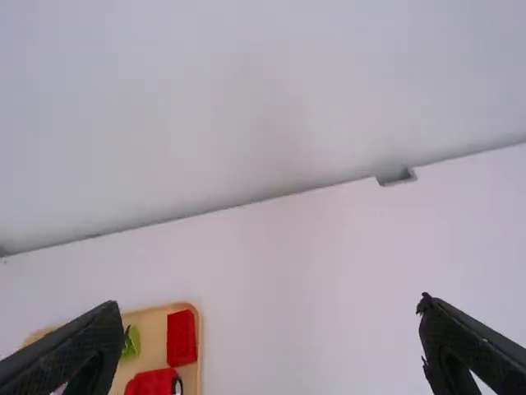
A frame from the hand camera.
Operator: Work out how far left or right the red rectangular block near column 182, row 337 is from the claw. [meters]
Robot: Estimate: 0.112 m left.
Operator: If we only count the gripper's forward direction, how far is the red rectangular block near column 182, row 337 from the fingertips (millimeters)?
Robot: About 217 mm.
